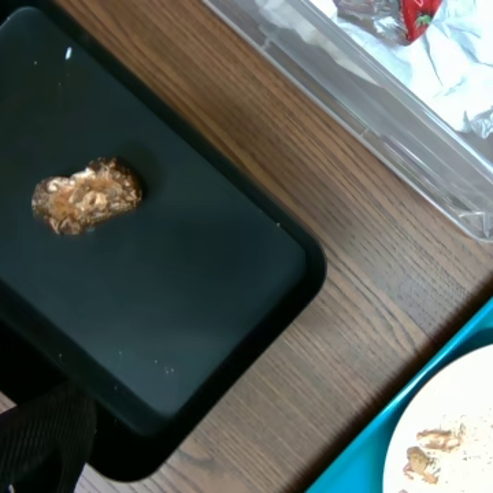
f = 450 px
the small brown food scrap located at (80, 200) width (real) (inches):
1.3
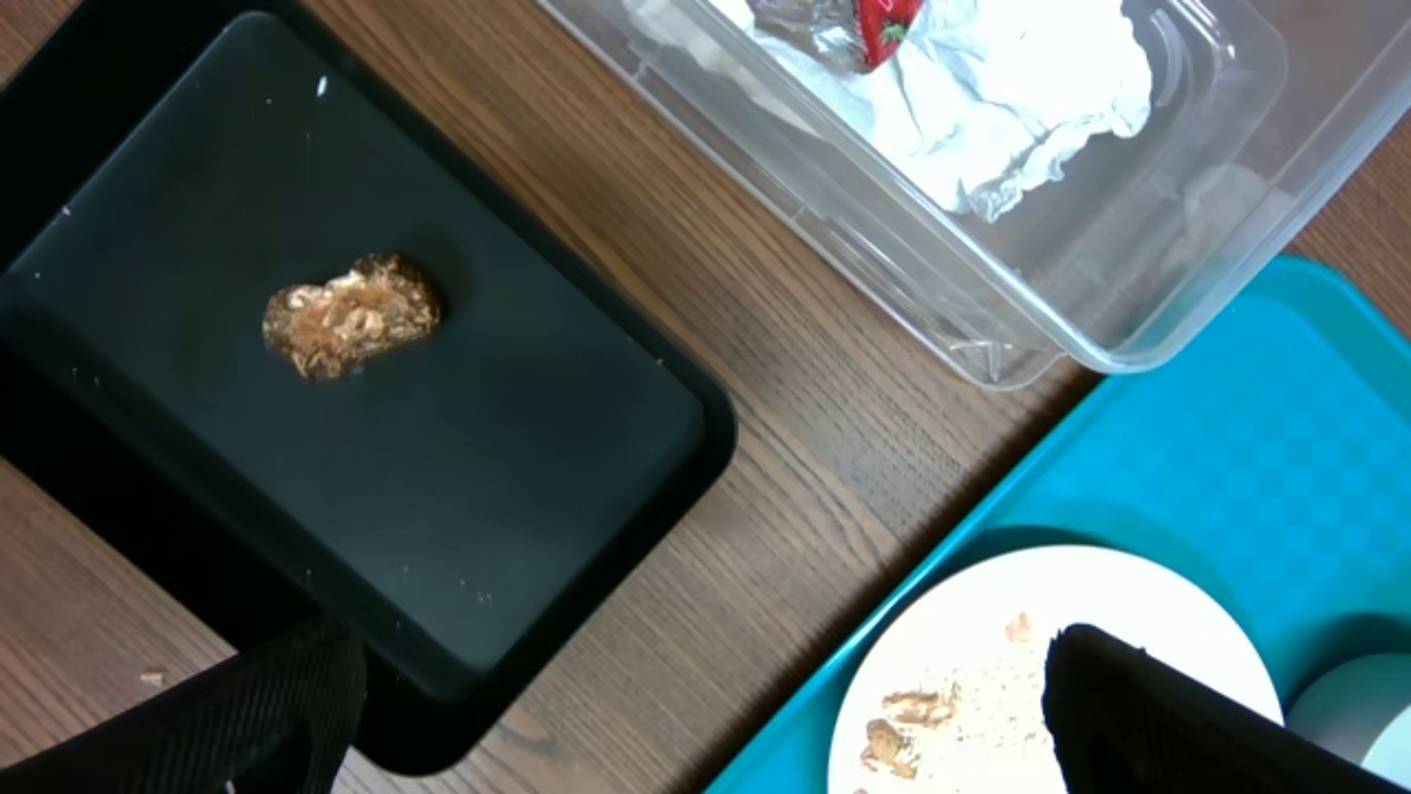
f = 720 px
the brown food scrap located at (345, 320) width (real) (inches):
1.3
